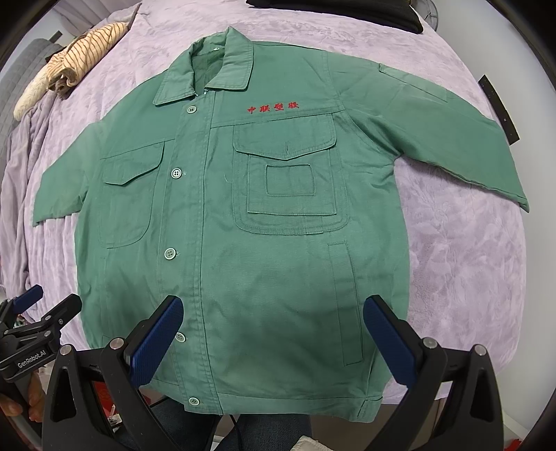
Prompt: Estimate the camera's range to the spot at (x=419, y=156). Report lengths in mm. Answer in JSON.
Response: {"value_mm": 209}

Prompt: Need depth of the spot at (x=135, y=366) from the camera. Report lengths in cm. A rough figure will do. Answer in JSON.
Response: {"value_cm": 6}

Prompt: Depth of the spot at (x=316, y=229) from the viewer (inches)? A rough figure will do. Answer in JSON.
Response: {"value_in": 8}

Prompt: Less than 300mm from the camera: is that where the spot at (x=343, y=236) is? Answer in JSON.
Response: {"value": true}

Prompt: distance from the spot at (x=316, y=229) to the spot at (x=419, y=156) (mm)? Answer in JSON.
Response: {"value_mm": 172}

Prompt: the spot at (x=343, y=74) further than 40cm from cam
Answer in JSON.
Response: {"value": false}

